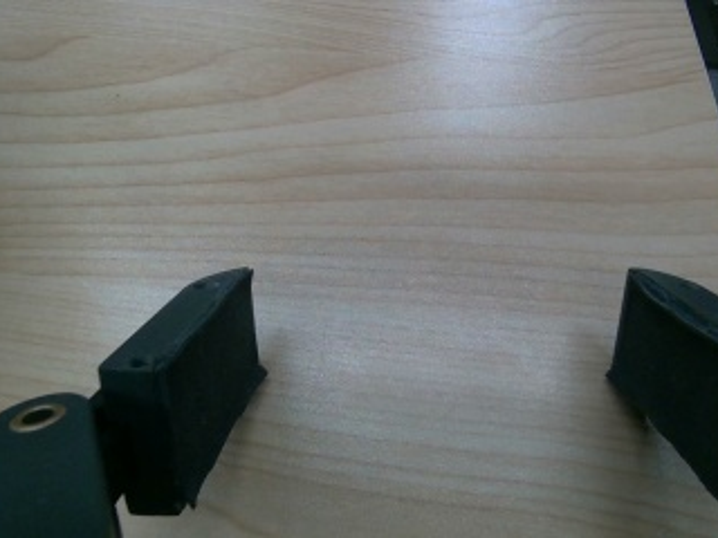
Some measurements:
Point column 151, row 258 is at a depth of 12 cm.
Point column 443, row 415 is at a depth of 10 cm.
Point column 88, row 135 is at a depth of 14 cm.
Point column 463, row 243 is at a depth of 12 cm.
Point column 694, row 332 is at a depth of 7 cm.
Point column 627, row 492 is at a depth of 9 cm.
